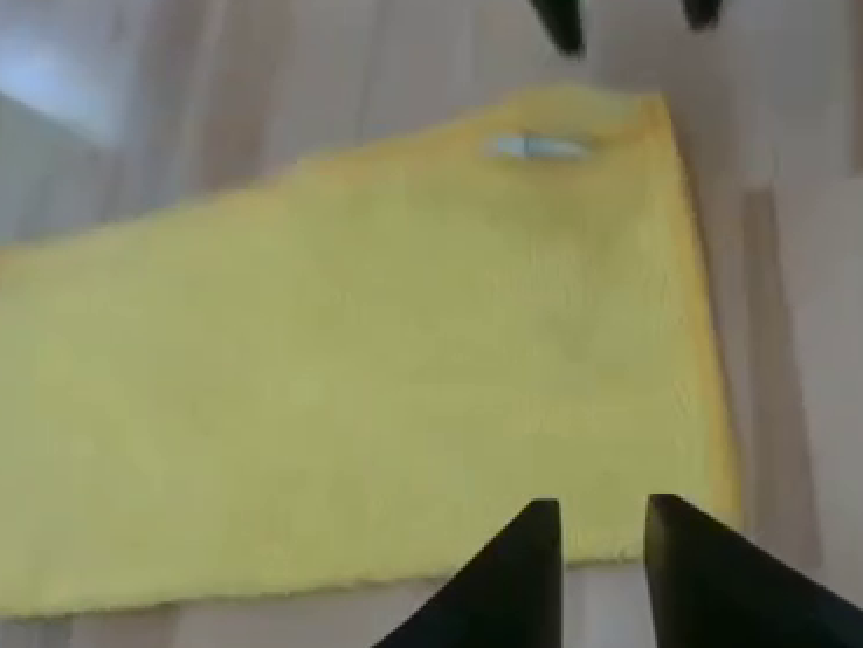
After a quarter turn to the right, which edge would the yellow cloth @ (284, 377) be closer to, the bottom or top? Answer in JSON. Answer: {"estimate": "top"}
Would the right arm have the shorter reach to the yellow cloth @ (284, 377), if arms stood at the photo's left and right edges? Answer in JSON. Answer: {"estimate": "no"}
